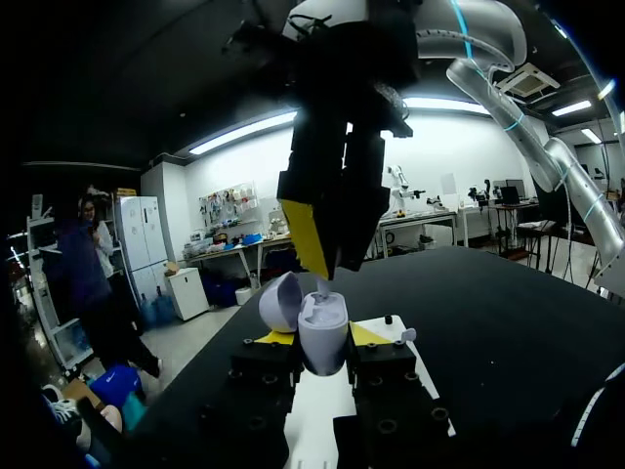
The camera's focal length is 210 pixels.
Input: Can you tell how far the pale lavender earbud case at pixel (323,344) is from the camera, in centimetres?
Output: about 8.9 cm
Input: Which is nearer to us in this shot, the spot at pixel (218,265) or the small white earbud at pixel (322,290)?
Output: the small white earbud at pixel (322,290)
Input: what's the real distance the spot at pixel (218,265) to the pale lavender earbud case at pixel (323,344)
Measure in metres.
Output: about 3.458 m
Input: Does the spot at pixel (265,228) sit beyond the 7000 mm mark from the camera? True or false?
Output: false
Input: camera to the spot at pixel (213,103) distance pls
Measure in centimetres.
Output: about 237.8 cm
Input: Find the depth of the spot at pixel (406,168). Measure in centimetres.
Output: about 285.1 cm
